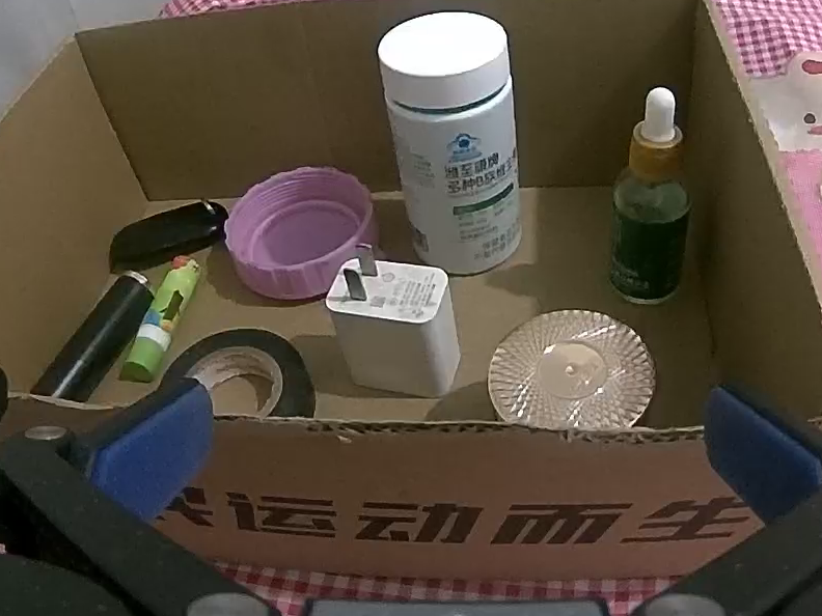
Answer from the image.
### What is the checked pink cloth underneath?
the cardboard box

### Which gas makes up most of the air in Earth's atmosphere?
nitrogen

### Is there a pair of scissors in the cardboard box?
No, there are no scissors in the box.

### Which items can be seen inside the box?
white bottle, green dropper bottle, purple lid, white charger, roll of black tape, clear patterned disc, green tube, black cylinder, black oval object

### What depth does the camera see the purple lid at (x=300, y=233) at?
0.373 meters

